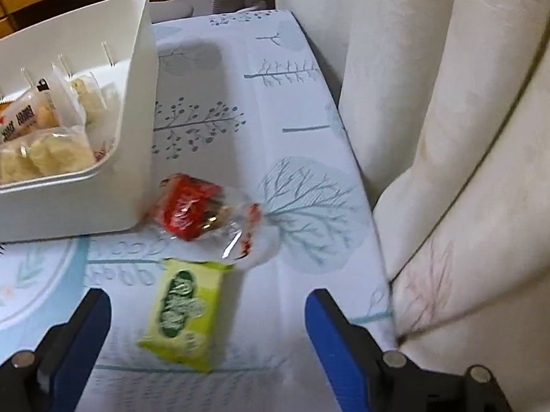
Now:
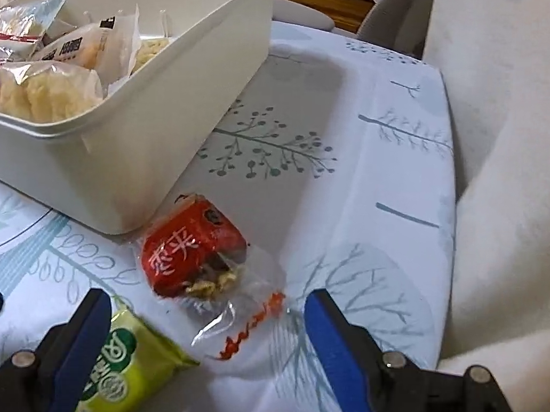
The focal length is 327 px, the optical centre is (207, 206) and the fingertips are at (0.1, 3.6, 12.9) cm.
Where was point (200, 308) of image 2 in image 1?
[217, 234]
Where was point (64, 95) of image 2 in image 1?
[64, 150]
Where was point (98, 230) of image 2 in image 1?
[121, 230]
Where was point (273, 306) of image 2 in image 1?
[255, 212]
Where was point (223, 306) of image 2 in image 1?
[229, 227]
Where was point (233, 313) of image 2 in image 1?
[237, 226]
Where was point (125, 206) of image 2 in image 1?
[136, 202]
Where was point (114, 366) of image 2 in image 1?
[188, 296]
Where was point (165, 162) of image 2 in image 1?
[143, 164]
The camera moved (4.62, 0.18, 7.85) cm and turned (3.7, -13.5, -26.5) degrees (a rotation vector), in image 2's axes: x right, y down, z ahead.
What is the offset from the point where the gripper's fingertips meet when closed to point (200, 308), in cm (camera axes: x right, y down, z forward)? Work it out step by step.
In image 1: (217, 234)
Lens distortion: small
Corrected for the turn = (217, 234) rotated by (-3.7, 13.5, 26.5) degrees = (274, 276)
Disparity in x = 274 − 200 = 74 px
Pixels from centre = 274 − 207 = 67 px
Depth = (focal length × move right − pixels from centre × move ahead) ÷ disparity = (327 × 4.62 − 67 × 7.85) ÷ 74 = (1510.74 − 525.95) ÷ 74 = 984.79 ÷ 74 = 13.3 cm
Right of the camera ≈ -0.3 cm
Down from the camera ≈ 4.3 cm
Offset = (right, down, depth) − fingertips = (-0.3, 4.3, 13.3) − (0.1, 3.6, 12.9) = (-0.4, 0.7, 0.4) cm
Between the fingers? yes
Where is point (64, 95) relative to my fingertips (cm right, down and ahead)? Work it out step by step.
In image 1: (64, 150)
Lens distortion: large, but it mostly cancels out here
Corrected for the turn = (64, 150) rotated by (-3.7, 13.5, 26.5) degrees = (179, 137)
Disparity in x = 179 − 64 = 115 px
Pixels from centre = 179 − 207 = -28 px
Depth = (focal length × move right − pixels from centre × move ahead) ÷ disparity = (327 × 4.62 − (-28) × 7.85) ÷ 115 = (1510.74 − (-219.8)) ÷ 115 = 1730.54 ÷ 115 = 15.0 cm
Right of the camera ≈ -7.4 cm
Down from the camera ≈ -5.7 cm
Offset = (right, down, depth) − fingertips = (-7.4, -5.7, 15.0) − (0.1, 3.6, 12.9) = (-7.5, -9.3, 2.1) cm
Between the fingers? no
